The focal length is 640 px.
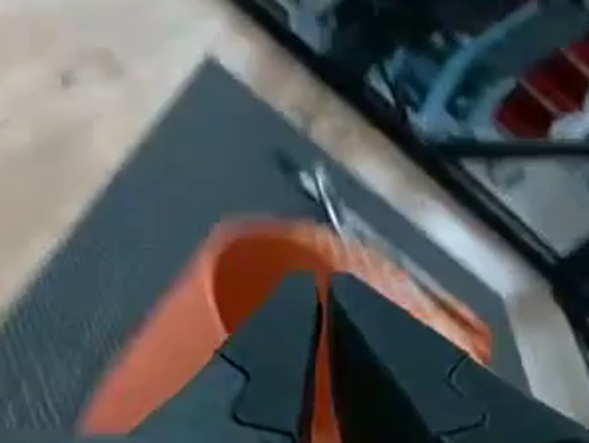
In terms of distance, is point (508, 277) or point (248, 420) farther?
point (508, 277)

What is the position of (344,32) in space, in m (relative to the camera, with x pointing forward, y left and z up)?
(0.709, -0.054, 0.210)

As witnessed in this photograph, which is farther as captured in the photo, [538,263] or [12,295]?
[538,263]

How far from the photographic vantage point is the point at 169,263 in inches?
12.24

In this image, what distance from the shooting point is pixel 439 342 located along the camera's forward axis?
79mm

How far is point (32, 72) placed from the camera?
1.086 ft

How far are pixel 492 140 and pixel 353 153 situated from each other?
23.0cm

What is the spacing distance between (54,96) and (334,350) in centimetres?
28.7

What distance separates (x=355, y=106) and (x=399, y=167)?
0.281 ft

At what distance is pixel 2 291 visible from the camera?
23.4 cm

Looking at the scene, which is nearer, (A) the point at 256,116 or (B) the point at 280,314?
(B) the point at 280,314

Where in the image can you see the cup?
[236,267]

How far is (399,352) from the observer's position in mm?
76

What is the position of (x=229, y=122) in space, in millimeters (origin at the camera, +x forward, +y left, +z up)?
(453, 47, 71)

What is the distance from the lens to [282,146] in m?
0.493

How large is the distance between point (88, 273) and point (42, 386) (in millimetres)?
59

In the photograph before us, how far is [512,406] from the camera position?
6.4 cm

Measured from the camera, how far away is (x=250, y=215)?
15.44 inches
